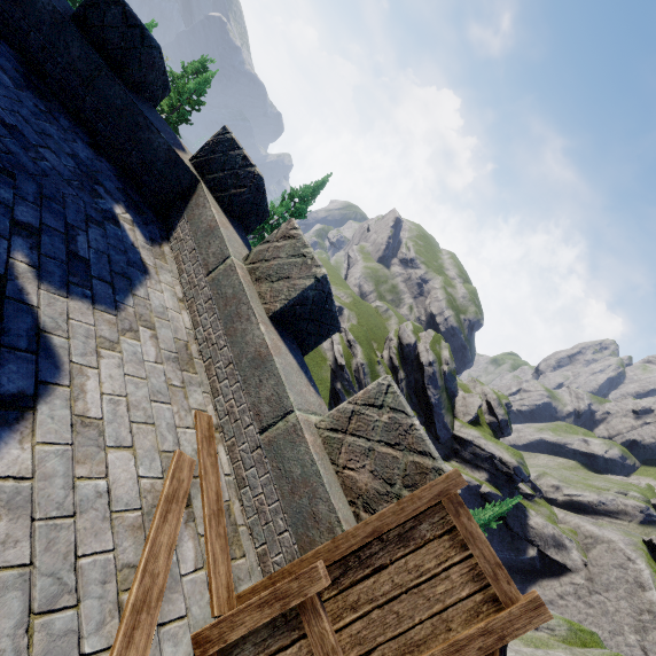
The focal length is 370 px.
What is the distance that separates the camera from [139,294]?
482cm

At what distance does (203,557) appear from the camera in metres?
3.30

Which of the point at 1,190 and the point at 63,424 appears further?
the point at 1,190

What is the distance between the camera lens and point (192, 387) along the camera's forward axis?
4.57 m

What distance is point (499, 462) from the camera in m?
53.2

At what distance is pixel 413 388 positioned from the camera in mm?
58941

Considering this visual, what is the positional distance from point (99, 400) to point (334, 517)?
2.43 m

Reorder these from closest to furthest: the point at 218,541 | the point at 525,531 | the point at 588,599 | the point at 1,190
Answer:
the point at 218,541, the point at 1,190, the point at 588,599, the point at 525,531

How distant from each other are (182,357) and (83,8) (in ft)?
20.7

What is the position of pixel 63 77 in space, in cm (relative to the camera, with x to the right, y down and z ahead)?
(-459, -435, 617)

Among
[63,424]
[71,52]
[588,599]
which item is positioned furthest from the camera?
[588,599]

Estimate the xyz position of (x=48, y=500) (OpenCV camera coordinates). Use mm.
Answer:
(-1920, 1182, 2520)

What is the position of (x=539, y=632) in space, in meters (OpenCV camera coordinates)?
(10.54, 15.17, 18.91)

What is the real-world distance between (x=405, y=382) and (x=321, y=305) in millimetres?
55234

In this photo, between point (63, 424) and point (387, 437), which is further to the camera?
point (387, 437)

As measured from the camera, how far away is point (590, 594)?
48735 millimetres

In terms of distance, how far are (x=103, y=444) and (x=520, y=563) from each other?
68761 mm

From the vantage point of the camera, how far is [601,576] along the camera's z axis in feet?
162

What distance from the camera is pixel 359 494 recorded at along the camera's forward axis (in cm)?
378

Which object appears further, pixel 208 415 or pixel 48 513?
pixel 208 415

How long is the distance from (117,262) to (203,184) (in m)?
2.60

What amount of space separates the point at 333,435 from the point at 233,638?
1915mm

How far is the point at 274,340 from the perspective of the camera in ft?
16.0
